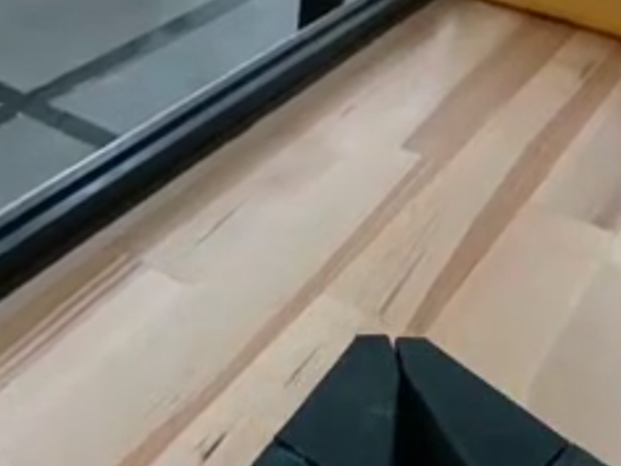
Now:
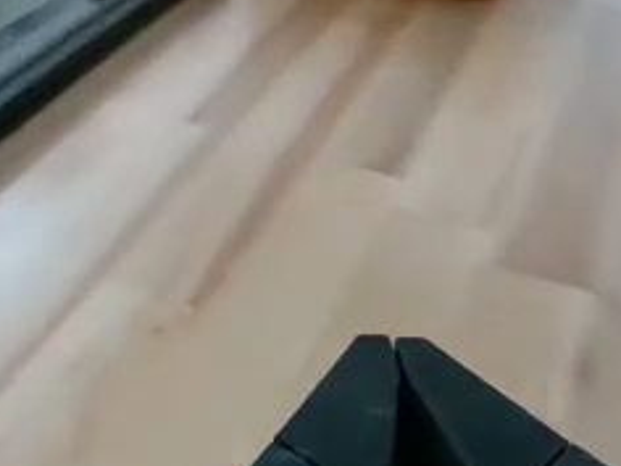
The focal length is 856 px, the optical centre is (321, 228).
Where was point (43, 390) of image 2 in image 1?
[263, 394]
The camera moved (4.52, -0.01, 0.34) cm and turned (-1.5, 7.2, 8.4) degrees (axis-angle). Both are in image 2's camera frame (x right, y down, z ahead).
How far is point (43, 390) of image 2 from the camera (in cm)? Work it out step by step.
Same point in image 1: (263, 394)
Lens distortion: small
Corrected for the turn = (263, 394) rotated by (1.5, -7.2, -8.4) degrees = (178, 388)
Disparity in x = 178 - 43 = 135 px
Pixels from centre = 178 - 321 = -143 px
Depth = (focal length × move right - pixels from centre × move ahead) / disparity = (856 × 4.52 - (-143) × 0.34) / 135 = (3869.12 - (-48.62)) / 135 = 3917.74 / 135 = 29.0 cm
